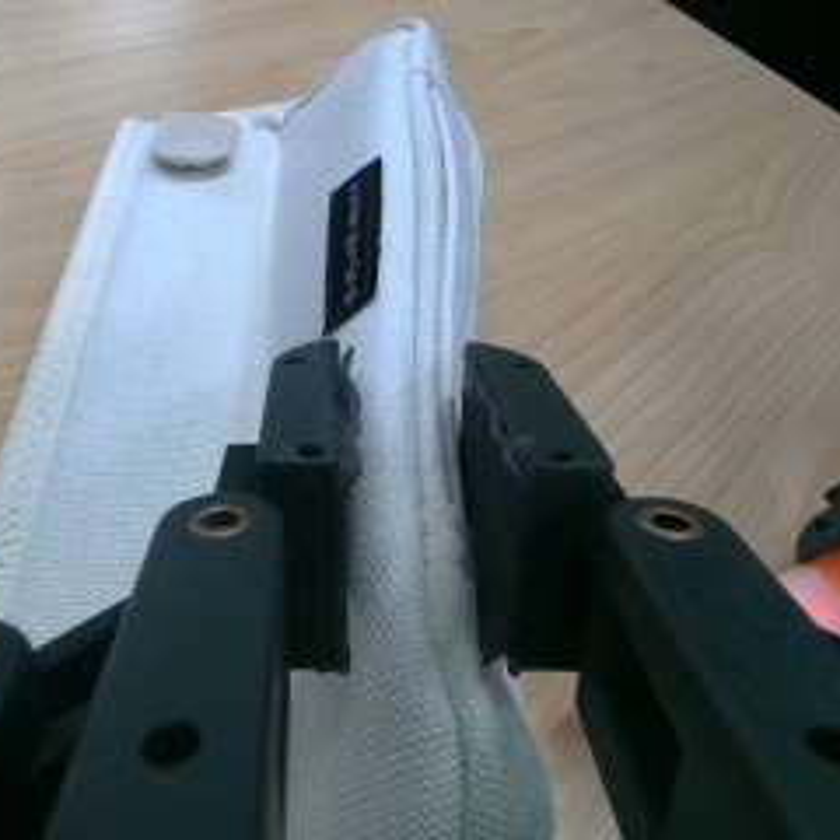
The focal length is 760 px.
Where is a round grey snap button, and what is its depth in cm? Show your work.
Location: (190, 141)
Edges: (155, 141), (236, 141)
Apparent size = 236 − 155 = 81 px
True size ≈ 2.5 cm
Depth = focal length × true size / apparent size = 760 × 2.5 / 81 = 23.5 cm
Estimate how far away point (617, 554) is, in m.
0.073
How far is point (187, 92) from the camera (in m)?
0.298
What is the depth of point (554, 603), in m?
0.085
